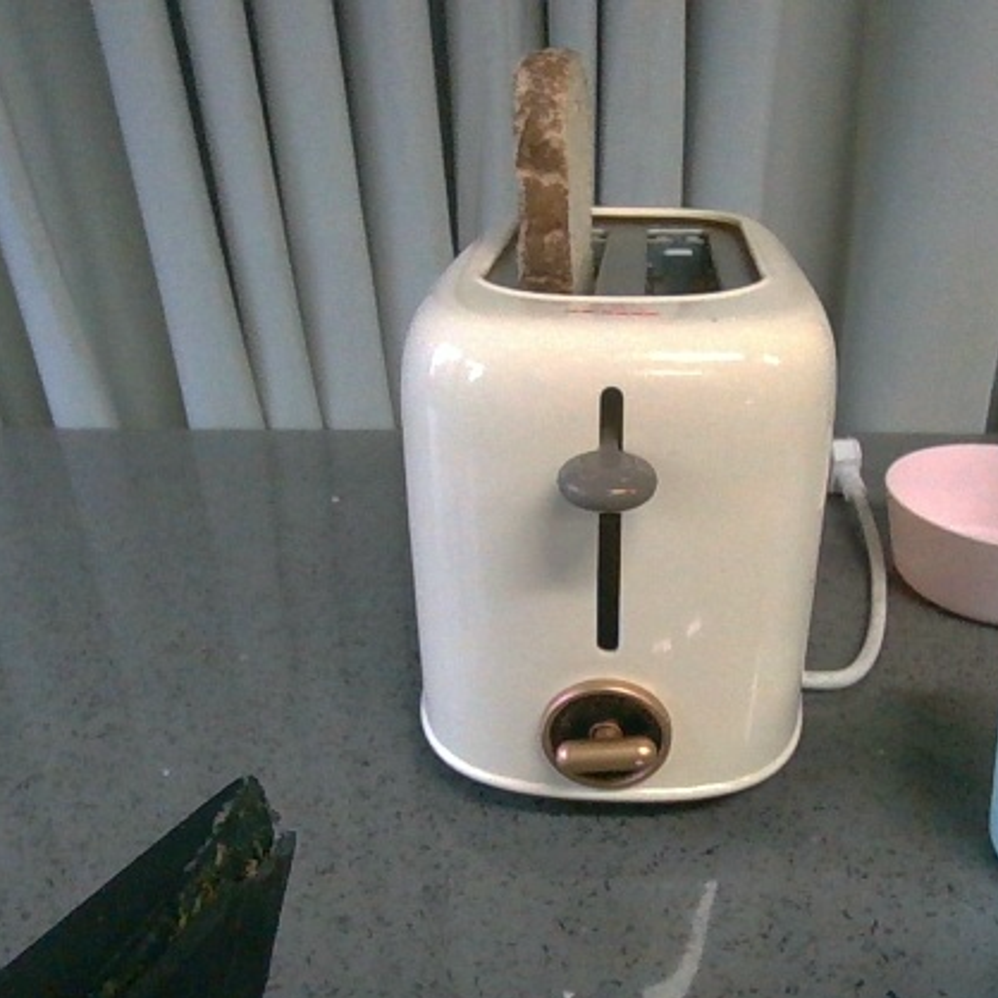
(1) For a two-finger grasp, how wide is the toaster located at column 619, row 442? Roughly is fine. Reply in plain English.
Solution: 5 inches
(2) What's the depth to the toaster located at column 619, row 442? Roughly is fine. Reply in plain English.
Solution: About 10 inches from the camera.
